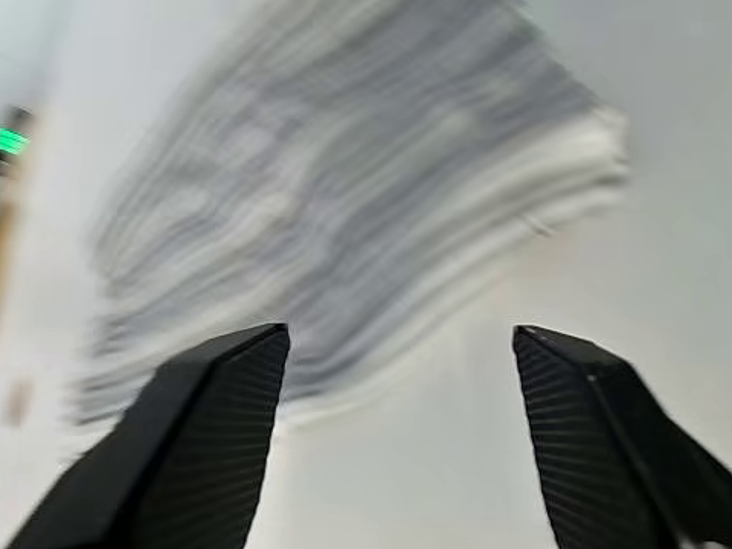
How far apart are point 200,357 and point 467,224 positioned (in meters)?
0.115

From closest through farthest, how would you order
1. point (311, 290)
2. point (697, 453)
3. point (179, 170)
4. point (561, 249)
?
point (697, 453), point (561, 249), point (311, 290), point (179, 170)

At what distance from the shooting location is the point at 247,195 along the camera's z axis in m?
0.266

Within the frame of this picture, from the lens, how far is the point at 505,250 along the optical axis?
0.512 feet

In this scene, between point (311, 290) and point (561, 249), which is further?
point (311, 290)

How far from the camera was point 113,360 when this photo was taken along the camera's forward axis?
0.303 m

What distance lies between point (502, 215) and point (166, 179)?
0.253 m

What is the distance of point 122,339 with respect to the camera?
12.03 inches

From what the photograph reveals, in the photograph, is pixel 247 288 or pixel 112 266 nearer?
pixel 247 288

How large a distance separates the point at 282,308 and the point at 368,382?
6.5 centimetres

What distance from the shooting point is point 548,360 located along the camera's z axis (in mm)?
76

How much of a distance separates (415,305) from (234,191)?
152 mm

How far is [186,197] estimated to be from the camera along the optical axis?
30.8 cm

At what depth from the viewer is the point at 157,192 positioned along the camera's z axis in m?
0.334

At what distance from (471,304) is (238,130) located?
0.656 feet

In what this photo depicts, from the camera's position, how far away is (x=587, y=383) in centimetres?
6.2

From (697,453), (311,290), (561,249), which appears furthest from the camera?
(311,290)

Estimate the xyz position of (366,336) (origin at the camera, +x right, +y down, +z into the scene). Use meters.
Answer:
(0.000, 0.024, 0.181)

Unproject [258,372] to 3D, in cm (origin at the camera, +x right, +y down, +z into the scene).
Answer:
(-2.0, 1.9, 8.8)

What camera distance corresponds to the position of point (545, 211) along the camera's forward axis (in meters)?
0.152

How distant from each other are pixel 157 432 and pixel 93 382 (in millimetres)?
293

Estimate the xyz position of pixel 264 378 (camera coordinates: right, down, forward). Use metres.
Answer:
(-0.020, 0.020, 0.091)

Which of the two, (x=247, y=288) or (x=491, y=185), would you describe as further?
(x=247, y=288)
